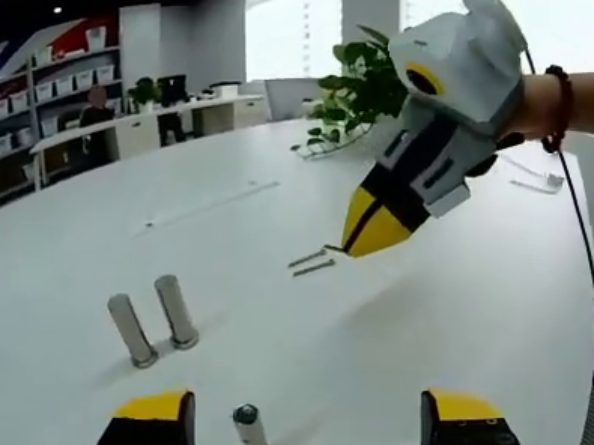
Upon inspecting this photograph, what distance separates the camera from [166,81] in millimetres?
3299

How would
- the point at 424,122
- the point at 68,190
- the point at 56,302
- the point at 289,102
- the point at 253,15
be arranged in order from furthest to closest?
the point at 253,15 → the point at 289,102 → the point at 68,190 → the point at 56,302 → the point at 424,122

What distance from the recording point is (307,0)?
3.102 meters

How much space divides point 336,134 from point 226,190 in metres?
0.310

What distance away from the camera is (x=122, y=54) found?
13.507 ft

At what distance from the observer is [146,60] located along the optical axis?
4422mm

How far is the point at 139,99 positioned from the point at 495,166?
3.291 m

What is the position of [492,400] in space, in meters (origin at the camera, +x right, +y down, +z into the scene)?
(0.152, 0.133, 0.183)

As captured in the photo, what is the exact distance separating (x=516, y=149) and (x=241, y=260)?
123.7 cm

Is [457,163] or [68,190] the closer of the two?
[457,163]

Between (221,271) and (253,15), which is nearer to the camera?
(221,271)

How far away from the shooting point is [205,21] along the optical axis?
4.690m

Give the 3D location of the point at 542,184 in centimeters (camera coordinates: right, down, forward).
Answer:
(66.0, -12.4, 67.2)

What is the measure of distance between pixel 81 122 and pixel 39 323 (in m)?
3.745

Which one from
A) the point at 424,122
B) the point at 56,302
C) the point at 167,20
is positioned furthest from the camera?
the point at 167,20

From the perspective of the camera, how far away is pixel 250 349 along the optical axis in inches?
9.76

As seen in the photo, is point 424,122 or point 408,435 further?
point 424,122

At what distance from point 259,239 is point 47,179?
4602 millimetres

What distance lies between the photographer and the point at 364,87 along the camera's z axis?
75.9 centimetres

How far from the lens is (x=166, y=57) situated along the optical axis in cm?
476.6

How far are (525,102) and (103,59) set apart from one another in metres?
5.624

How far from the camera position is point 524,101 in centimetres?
16.9

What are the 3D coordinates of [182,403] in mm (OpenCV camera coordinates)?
(-37, 57, 85)
